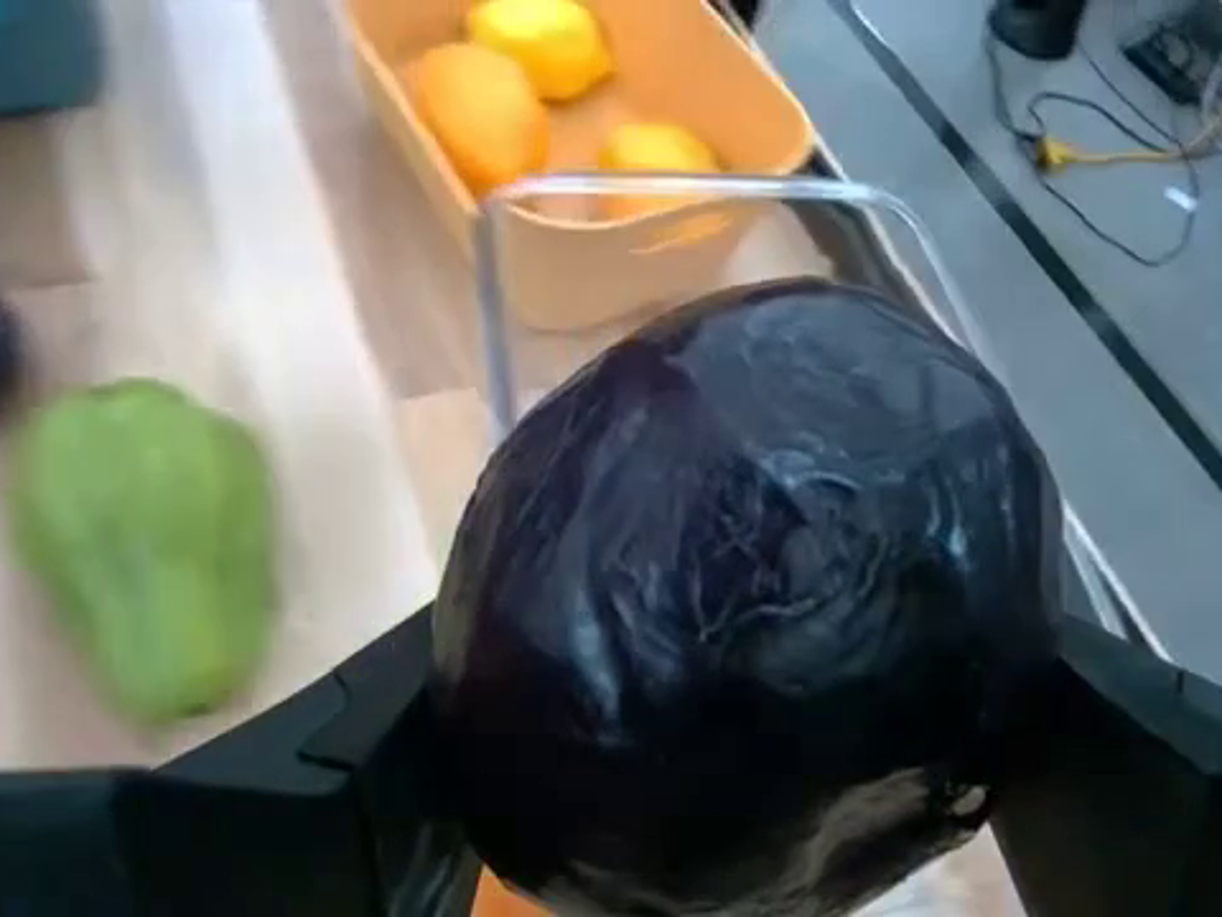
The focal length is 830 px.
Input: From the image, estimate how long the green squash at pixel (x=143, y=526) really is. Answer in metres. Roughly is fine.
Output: 0.10 m
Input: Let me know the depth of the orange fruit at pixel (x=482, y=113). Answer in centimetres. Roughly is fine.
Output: 34 cm
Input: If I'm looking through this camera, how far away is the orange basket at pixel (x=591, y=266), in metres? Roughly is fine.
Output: 0.31 m
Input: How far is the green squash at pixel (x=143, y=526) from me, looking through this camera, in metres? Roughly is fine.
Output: 0.23 m
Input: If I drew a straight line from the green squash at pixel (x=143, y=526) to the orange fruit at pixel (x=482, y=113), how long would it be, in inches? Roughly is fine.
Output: 8 in
